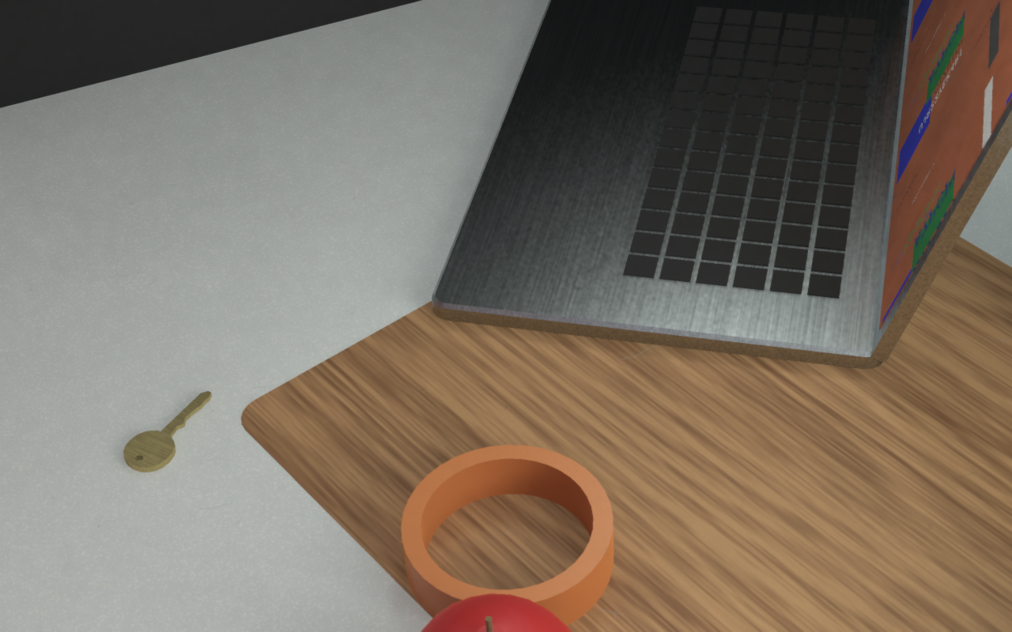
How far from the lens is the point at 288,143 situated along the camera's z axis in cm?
100.6

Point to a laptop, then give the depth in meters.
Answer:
[735,173], 0.940 meters

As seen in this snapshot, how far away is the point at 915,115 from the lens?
0.918 m

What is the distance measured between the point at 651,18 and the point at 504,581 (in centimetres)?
44.7

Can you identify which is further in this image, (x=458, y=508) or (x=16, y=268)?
(x=16, y=268)

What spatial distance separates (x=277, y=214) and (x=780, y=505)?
344mm

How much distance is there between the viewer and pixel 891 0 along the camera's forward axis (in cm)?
106.4

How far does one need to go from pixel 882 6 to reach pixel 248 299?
0.445m

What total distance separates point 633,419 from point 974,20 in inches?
10.44

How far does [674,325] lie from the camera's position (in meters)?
0.850

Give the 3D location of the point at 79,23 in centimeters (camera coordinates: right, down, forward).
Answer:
(-26.1, -17.9, 103.5)

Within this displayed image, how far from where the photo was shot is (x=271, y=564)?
0.765 metres

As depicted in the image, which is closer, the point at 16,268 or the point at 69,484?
the point at 69,484

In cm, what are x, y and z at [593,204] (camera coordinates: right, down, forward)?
(4.8, -6.1, 92.7)

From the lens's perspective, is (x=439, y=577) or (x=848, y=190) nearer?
(x=439, y=577)

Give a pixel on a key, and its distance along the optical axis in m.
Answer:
(161, 442), 0.821 m

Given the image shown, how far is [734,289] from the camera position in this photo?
86.8 cm

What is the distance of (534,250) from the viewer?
90.0cm

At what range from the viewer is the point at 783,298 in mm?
861
